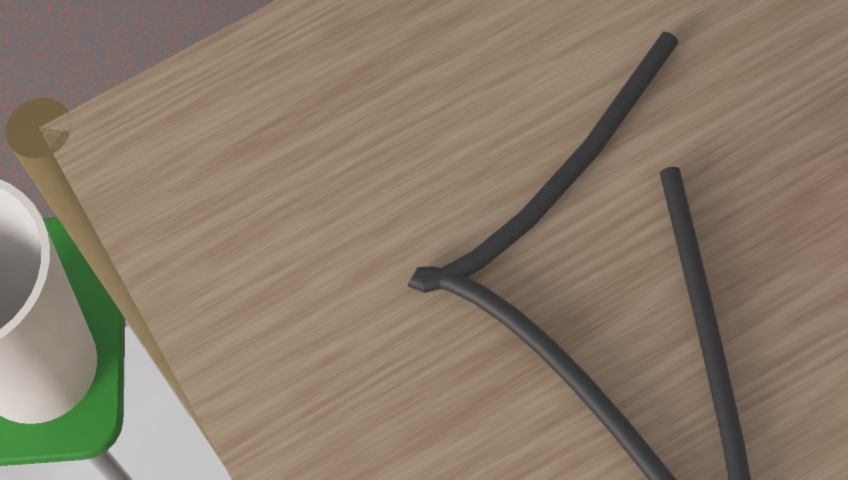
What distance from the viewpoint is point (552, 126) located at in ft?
1.707

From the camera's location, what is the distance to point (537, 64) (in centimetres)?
52.9

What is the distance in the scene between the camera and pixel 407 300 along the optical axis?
0.503 meters

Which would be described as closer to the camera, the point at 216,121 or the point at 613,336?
the point at 613,336

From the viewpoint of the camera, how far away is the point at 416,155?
20.49 inches

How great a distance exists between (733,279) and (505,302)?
0.203 feet

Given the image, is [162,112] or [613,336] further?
[162,112]

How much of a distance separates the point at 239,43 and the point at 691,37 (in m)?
0.131

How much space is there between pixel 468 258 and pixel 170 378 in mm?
243

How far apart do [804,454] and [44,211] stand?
5.085 ft

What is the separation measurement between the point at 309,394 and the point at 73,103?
1.546 m

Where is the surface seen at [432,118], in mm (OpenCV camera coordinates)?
(2, -35, 525)

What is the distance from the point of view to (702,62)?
1.719 feet

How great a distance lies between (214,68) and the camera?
538 mm

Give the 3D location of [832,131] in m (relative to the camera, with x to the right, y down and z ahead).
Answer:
(0.114, -0.030, 0.512)

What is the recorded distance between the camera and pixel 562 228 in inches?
19.99

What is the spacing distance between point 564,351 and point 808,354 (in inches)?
2.54

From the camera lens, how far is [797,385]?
484 mm

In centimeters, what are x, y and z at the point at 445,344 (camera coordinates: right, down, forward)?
(0.6, 2.8, 49.7)

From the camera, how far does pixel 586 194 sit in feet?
1.677
